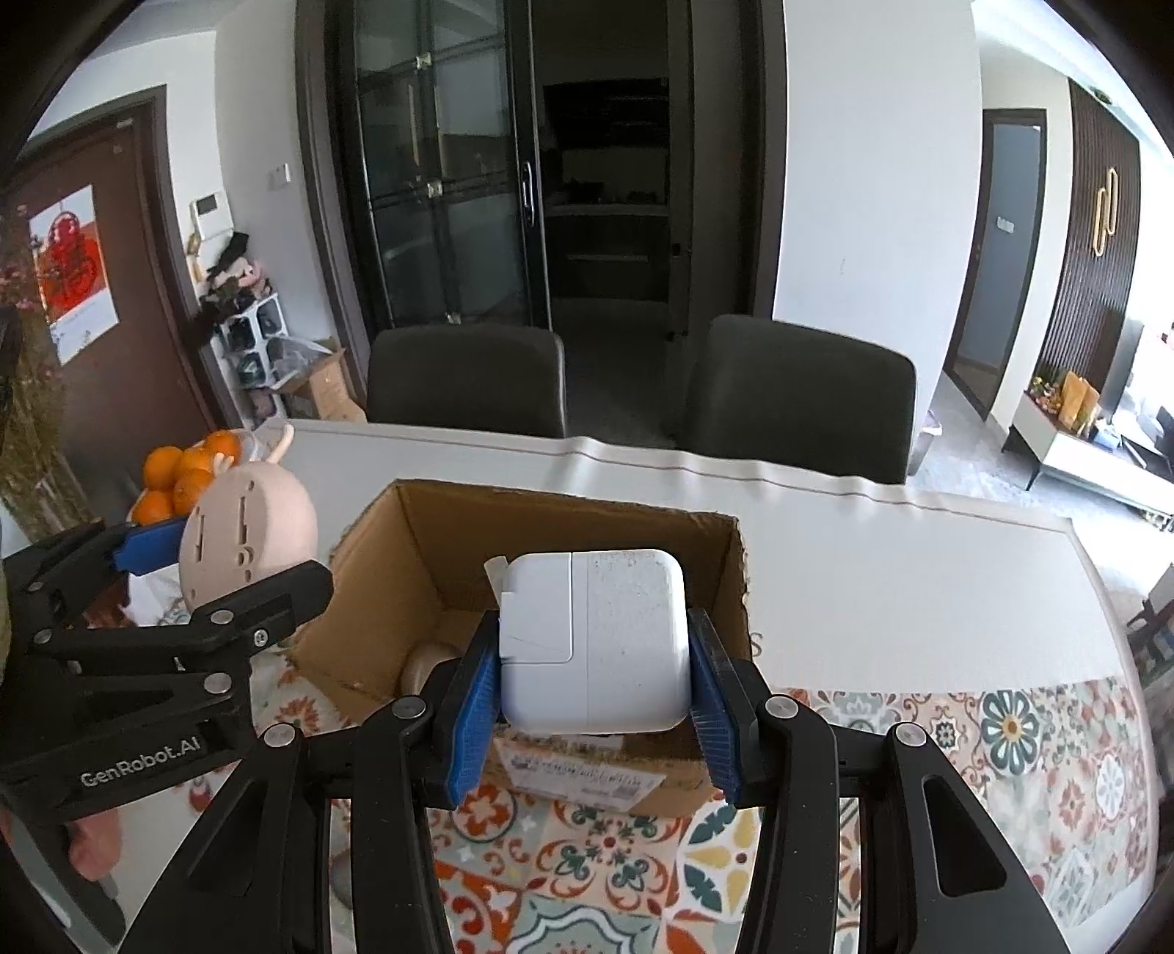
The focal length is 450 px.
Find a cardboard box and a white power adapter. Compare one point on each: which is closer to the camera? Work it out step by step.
Cardboard box: pixel (409, 564), depth: about 32.7 cm
White power adapter: pixel (593, 627), depth: about 10.0 cm
Depths: 10.0 < 32.7
Closer: white power adapter
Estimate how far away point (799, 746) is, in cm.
6.2
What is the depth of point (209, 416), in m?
1.543
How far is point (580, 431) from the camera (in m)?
1.847
